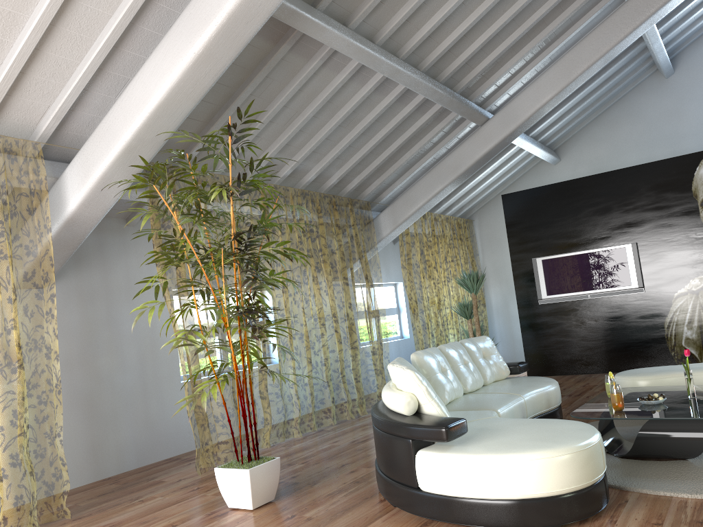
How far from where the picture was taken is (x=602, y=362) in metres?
7.96

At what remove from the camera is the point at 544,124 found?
8.77 metres

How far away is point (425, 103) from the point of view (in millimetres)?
6696

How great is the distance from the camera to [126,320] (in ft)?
18.4

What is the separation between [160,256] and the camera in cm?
363

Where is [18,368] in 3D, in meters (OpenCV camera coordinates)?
(-6.72, 2.12, 12.30)

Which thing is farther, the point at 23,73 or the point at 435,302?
the point at 435,302

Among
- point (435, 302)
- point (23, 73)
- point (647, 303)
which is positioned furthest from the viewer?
point (435, 302)

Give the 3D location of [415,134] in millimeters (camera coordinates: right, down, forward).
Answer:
(760, -1525, 7211)

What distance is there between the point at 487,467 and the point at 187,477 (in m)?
2.85

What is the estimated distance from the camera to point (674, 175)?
7.52m

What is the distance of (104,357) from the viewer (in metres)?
5.36

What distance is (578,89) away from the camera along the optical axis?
27.7ft

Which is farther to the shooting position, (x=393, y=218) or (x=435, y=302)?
(x=435, y=302)

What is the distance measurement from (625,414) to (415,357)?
56.7 inches

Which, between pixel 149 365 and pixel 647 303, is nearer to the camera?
pixel 149 365

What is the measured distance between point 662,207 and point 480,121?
2588 millimetres

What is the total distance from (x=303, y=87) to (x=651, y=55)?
5.92 meters

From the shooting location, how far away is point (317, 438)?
5.83m

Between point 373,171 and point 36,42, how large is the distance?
4.28 m

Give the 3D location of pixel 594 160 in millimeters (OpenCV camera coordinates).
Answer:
(3851, -1624, 9633)

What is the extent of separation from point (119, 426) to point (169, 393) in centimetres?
61

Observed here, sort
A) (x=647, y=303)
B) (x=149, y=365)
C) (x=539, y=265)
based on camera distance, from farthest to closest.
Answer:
(x=539, y=265) → (x=647, y=303) → (x=149, y=365)
